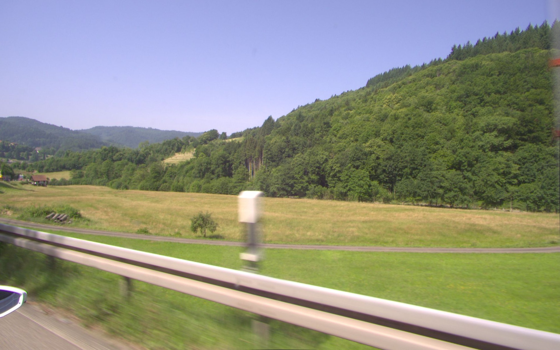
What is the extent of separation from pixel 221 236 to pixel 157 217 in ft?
86.1

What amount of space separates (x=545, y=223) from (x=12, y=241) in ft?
299

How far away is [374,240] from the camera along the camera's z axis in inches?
1965

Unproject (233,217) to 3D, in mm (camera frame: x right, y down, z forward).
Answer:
(-10732, 8222, 65971)

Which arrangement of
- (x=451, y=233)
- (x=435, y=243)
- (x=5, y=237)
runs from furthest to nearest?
(x=451, y=233), (x=435, y=243), (x=5, y=237)

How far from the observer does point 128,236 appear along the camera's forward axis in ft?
153

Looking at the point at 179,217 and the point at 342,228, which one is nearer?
the point at 342,228

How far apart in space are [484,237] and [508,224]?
16590mm

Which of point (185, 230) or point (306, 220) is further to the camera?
point (306, 220)

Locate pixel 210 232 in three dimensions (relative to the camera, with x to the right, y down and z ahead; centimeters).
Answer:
(-1380, 977, 5633)

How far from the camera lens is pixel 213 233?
55074 millimetres

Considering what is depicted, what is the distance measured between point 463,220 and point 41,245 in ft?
253

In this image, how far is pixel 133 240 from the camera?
145 ft

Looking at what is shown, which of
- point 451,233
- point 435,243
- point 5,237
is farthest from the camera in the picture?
point 451,233

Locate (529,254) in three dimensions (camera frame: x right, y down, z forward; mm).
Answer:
(36439, 10413, 41866)

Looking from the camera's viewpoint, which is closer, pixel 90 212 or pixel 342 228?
pixel 342 228

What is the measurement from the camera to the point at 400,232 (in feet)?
181

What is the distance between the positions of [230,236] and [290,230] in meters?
12.2

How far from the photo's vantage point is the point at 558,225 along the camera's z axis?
65.2m

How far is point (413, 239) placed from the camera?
2013 inches

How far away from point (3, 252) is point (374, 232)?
55801 mm

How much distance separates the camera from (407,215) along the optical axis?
2943 inches

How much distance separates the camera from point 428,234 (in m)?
54.4
